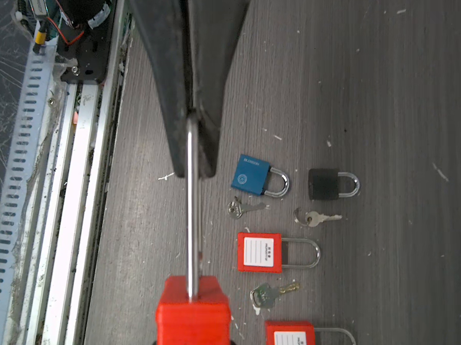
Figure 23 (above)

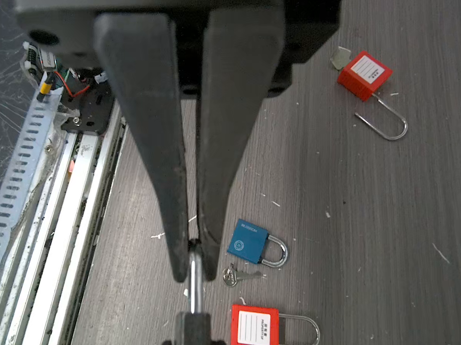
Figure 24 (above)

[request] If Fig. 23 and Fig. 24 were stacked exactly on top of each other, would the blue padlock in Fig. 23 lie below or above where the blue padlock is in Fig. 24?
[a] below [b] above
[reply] b
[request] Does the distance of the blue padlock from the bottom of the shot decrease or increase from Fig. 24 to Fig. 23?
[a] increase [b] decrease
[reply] a
